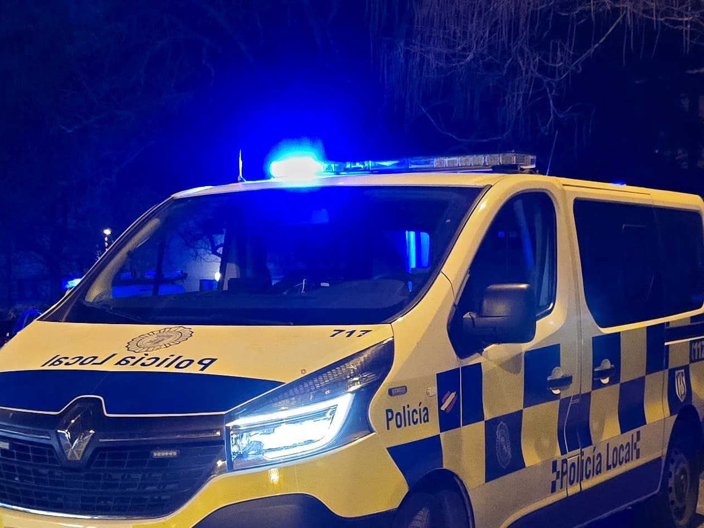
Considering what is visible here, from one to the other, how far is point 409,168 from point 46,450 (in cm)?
380

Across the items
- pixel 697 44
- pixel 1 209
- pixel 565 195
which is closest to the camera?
pixel 565 195

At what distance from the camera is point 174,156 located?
1284 inches

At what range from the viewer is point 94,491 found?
5248 mm

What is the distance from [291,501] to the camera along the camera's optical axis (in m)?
5.04

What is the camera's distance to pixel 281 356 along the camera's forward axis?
5.39 metres

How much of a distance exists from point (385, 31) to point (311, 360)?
920 inches

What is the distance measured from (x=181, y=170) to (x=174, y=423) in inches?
1104

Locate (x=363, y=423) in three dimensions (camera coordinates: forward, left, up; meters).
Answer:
(5.22, -0.05, -0.60)

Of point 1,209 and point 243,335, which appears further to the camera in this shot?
point 1,209

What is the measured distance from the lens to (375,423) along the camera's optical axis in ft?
17.2

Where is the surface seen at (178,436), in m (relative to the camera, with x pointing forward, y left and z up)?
(5.14, 0.63, -0.63)

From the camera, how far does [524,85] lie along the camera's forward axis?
18.9 m

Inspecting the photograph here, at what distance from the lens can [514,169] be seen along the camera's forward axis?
821 centimetres

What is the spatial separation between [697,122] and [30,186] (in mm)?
17023

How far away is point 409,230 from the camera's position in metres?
6.31

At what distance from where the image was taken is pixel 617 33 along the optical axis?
85.1 ft

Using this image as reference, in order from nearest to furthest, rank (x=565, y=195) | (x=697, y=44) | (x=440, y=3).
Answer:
(x=565, y=195) < (x=440, y=3) < (x=697, y=44)

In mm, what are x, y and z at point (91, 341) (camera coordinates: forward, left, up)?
(5944, 1084, -328)

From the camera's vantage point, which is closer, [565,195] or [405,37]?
[565,195]

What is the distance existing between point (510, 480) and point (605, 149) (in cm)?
2476

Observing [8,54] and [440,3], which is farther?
[8,54]

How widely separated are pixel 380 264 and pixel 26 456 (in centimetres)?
175
